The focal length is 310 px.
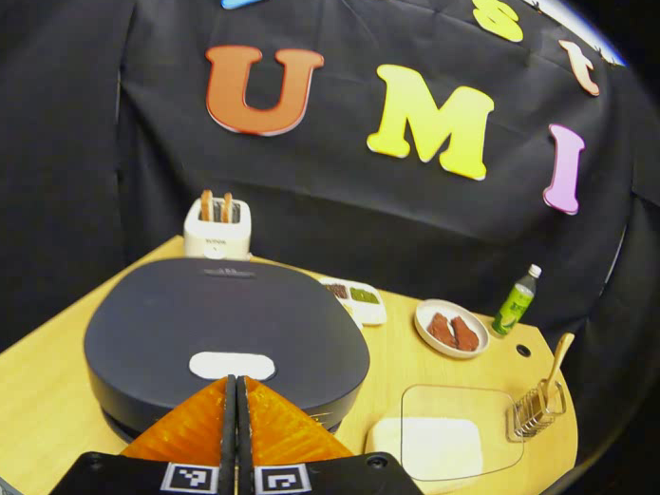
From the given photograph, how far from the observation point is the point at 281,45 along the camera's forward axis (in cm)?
68.6

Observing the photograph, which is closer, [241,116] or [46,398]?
[46,398]

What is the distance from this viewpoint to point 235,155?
2.580ft

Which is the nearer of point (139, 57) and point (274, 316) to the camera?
point (274, 316)

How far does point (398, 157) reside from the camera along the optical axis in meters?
0.794

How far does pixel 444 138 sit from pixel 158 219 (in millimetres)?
941

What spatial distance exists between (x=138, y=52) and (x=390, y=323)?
1133 mm

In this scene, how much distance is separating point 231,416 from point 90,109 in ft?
3.172

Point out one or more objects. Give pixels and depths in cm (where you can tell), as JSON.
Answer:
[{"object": "white toaster", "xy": [216, 234], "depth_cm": 55.2}, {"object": "green bottle", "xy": [515, 298]}, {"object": "small divided tray", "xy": [362, 298], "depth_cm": 70.9}, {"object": "rice cooker", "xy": [222, 315], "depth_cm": 26.0}, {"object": "white oval button", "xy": [231, 364], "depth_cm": 20.9}]

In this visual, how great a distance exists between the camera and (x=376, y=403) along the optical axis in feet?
1.399

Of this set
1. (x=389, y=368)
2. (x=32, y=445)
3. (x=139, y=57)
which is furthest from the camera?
(x=139, y=57)

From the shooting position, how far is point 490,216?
82.9 cm

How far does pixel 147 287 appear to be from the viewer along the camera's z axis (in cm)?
26.4

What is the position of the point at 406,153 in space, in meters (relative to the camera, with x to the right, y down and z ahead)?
(0.226, -0.289, 0.791)

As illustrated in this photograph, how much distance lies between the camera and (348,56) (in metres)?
0.698

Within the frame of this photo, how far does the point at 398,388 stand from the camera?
46.9 centimetres

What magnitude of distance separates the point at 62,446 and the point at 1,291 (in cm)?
69.5

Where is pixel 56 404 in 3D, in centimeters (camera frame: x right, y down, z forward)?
(-34.5, 24.8, 22.6)
